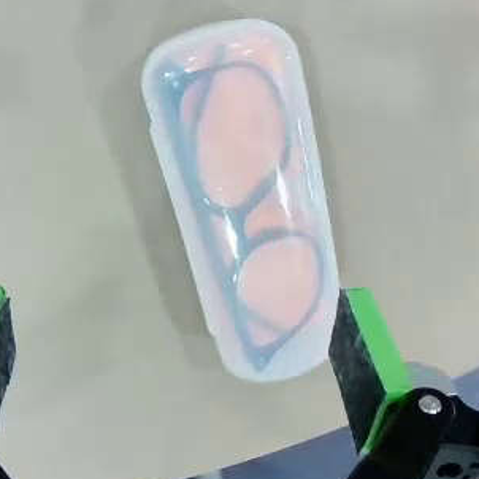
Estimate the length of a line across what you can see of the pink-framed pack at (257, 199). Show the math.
Actual size ~ 6.6 cm
Edge pixels: (176, 216), (322, 187)
Apparent size = sqrt((322 - 176)**2 + (216 - 187)**2) = 149 px
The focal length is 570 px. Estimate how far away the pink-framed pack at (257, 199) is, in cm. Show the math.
Depth = focal length * actual size / apparent size = 570 * 6.6 / 149 = 25.2 cm
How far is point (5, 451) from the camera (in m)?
0.287
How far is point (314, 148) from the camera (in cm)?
24.3
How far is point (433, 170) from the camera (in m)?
0.259
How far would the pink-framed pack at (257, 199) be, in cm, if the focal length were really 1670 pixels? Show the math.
Depth = focal length * actual size / apparent size = 1670 * 6.6 / 149 = 74.0 cm
